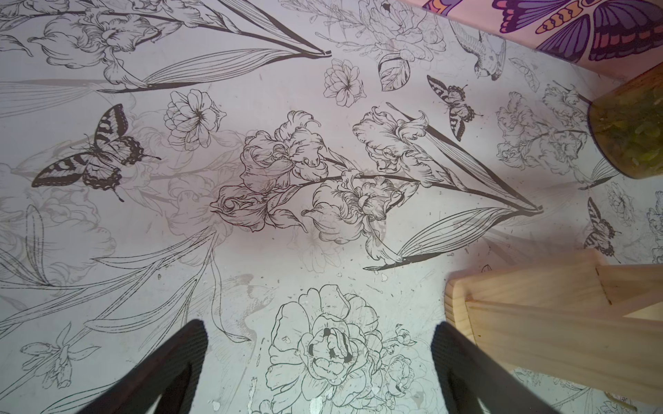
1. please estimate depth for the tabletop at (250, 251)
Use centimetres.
Approximately 21.6 cm.
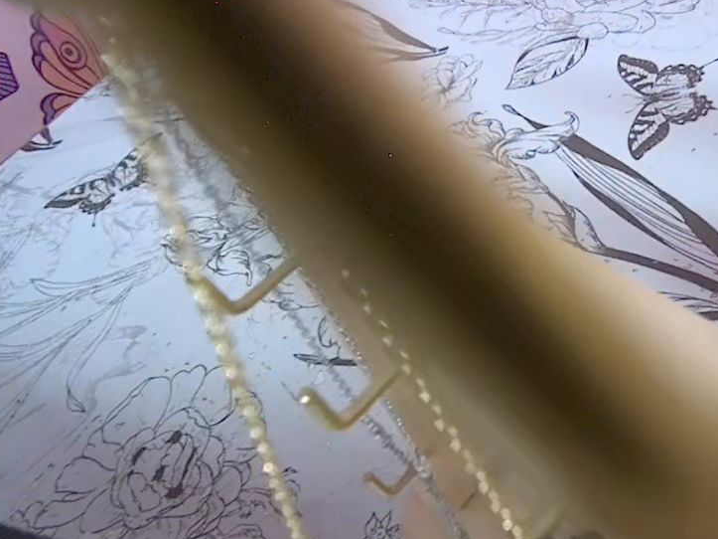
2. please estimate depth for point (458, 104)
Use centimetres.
Approximately 45.8 cm.
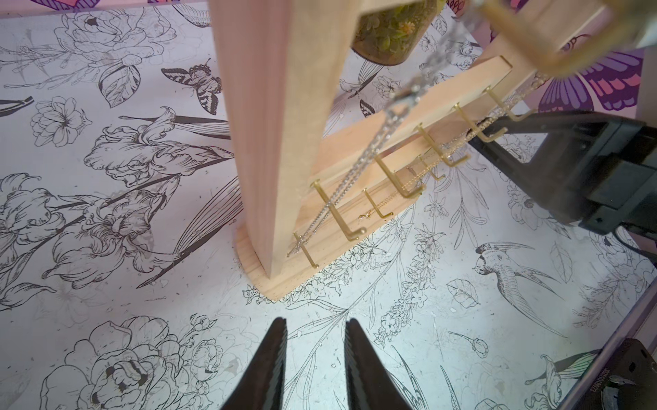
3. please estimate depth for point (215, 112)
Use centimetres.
Approximately 31.4 cm.
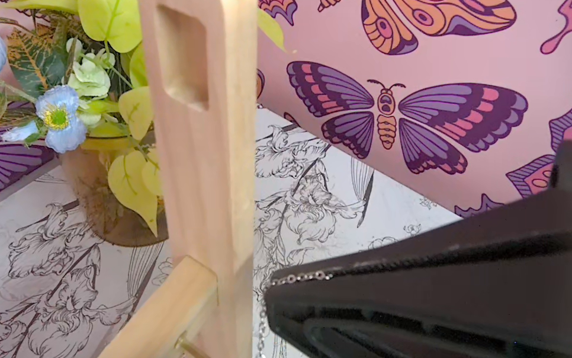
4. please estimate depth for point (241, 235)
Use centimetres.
Approximately 12.7 cm.
